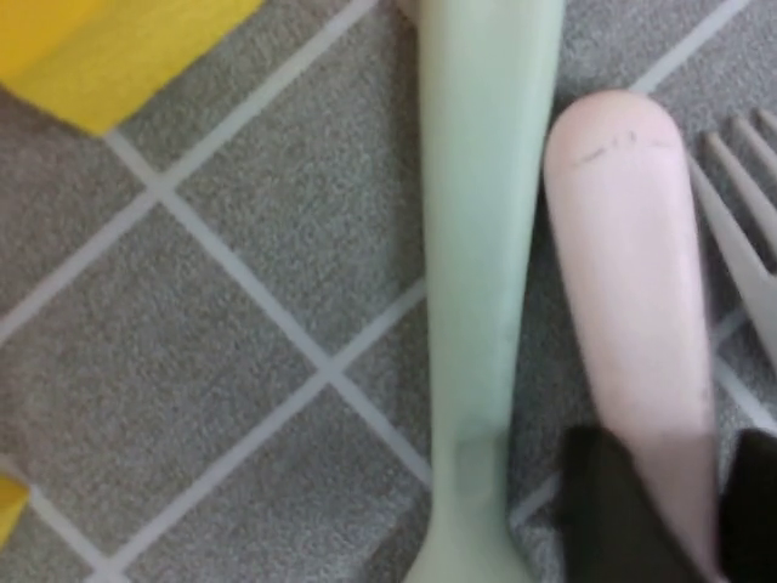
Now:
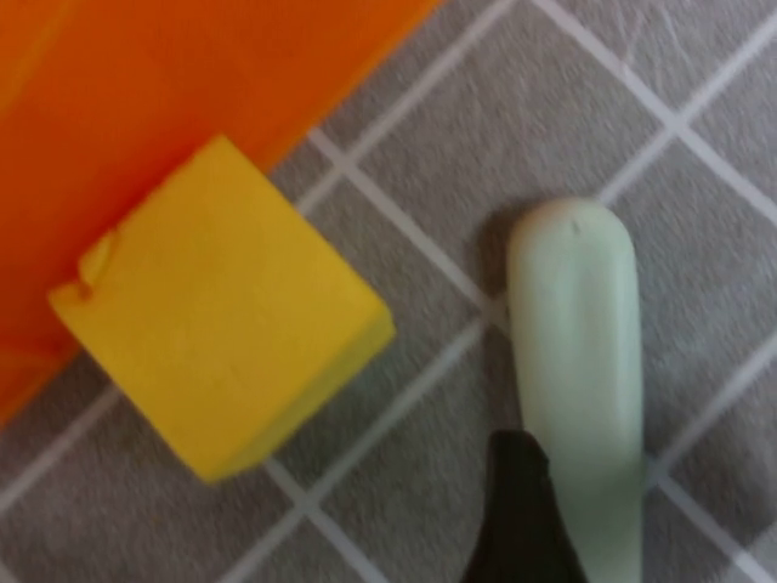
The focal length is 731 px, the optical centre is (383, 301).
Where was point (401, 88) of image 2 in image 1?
out of view
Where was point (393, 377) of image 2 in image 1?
[267, 48]
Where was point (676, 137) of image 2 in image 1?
out of view
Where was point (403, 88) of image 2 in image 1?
out of view
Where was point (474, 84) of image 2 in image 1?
out of view
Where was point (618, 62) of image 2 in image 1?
out of view
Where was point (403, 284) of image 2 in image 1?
out of view
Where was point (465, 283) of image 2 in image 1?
out of view
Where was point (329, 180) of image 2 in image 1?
out of view
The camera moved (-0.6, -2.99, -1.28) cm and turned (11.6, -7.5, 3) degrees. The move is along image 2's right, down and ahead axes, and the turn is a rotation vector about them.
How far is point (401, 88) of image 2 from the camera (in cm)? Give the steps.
Match in image 1: out of view, so can't triangulate
Depth ≈ 14.9 cm
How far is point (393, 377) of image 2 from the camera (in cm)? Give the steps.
Match in image 1: (267, 48)
Lens distortion: small
Without the rotation = (267, 48) rotated by (-11.6, 7.5, -3) degrees = (358, 211)
Disparity in y = 211 - 377 = -166 px
Pixels from centre = 211 - 301 = -90 px
Depth = (focal length · move down - pixels from centre · move ahead) / disparity = (731 · (-2.99) - (-90) · (-1.28)) / (-166) = (-2185.69 - 115.2) / (-166) = -2300.89 / (-166) = 13.9 cm
